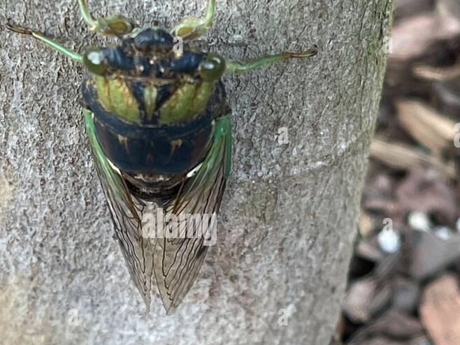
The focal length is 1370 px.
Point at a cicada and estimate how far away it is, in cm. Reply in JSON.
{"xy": [159, 135], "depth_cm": 24.3}
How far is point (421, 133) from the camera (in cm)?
42.5
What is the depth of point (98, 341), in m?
0.288
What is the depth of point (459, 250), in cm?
39.6
